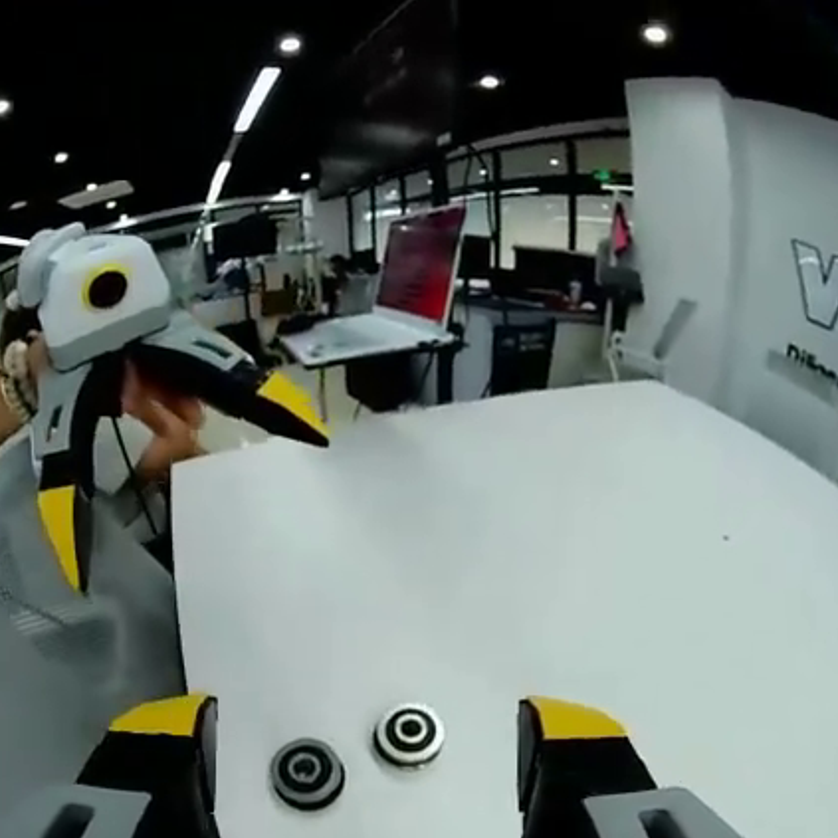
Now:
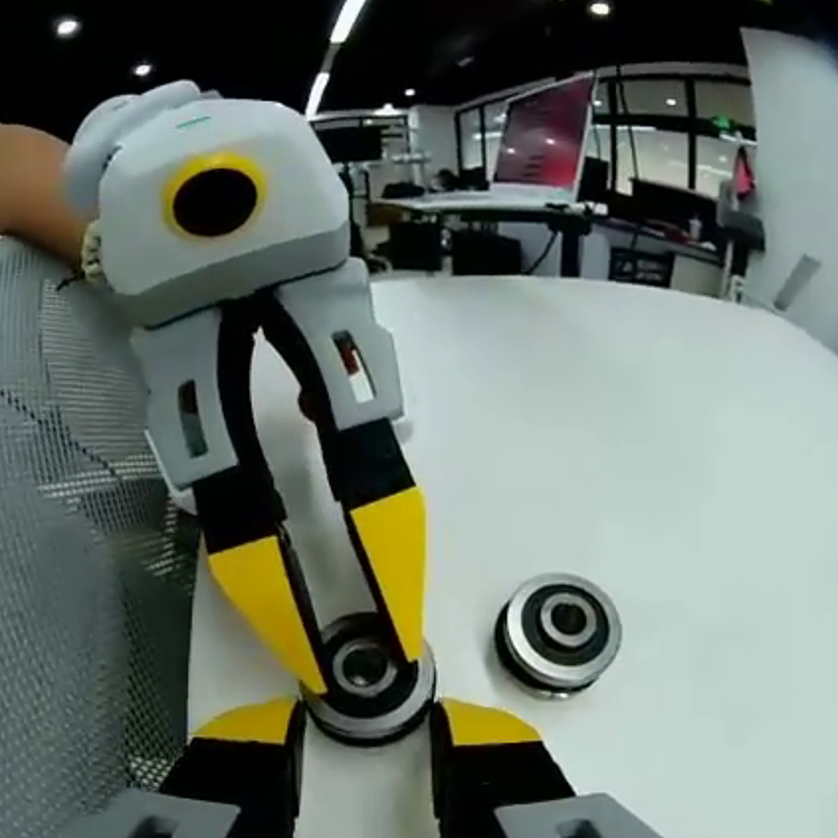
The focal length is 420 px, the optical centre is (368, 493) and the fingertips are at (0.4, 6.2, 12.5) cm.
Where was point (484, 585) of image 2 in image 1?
[360, 711]
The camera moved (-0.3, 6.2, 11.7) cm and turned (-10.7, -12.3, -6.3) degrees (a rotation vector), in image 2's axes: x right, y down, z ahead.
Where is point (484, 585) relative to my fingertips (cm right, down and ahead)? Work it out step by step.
Match in image 1: (360, 711)
Lens distortion: too large to triangulate
Depth by eye: about 15.8 cm
Right of the camera: about 4.6 cm
Down from the camera: about 3.6 cm
Offset = (right, down, depth) - fingertips = (4.6, 3.6, 15.8) - (0.4, 6.2, 12.5) = (4.2, -2.6, 3.3) cm
Between the fingers? no
